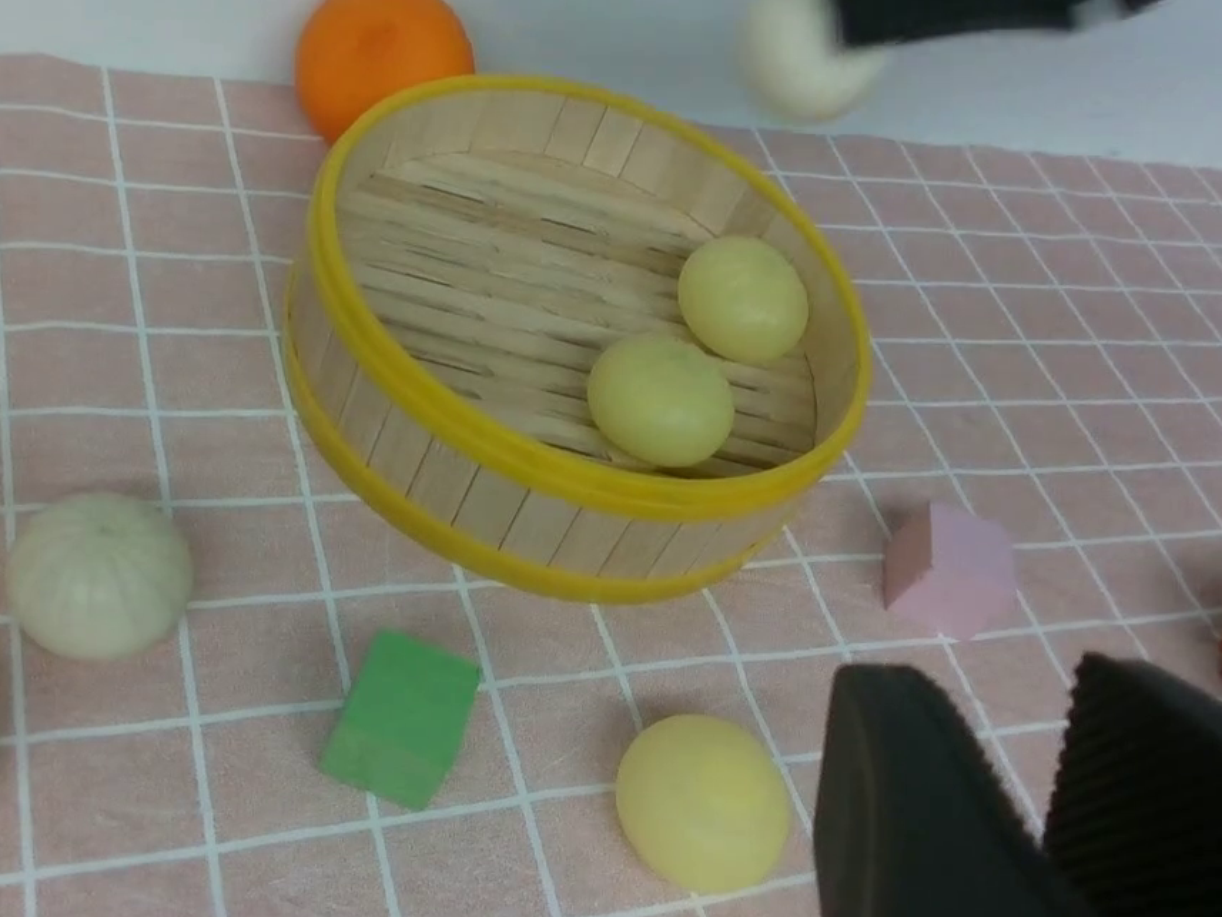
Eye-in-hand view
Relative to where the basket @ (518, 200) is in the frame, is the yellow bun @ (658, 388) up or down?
down

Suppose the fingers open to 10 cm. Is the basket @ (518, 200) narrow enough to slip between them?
No.

